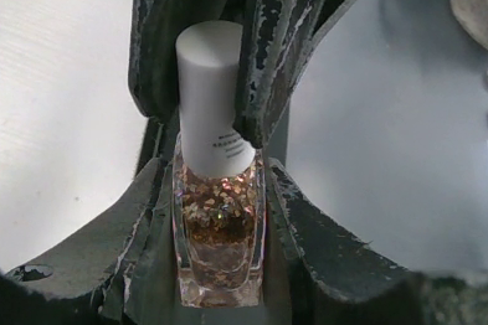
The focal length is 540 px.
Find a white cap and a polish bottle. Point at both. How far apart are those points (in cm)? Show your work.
White cap: at (211, 82), depth ≈ 10.1 cm
Polish bottle: at (220, 231), depth ≈ 11.6 cm
Difference across the image ≈ 3.1 cm
Depth difference = 11.6 − 10.1 = 1.5 cm
Total distance = √(difference across the image² + depth difference²) = √(3.1² + 1.5²) = 3.4 cm
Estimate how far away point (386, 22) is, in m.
0.74
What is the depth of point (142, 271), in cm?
7.9
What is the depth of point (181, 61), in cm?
10.2
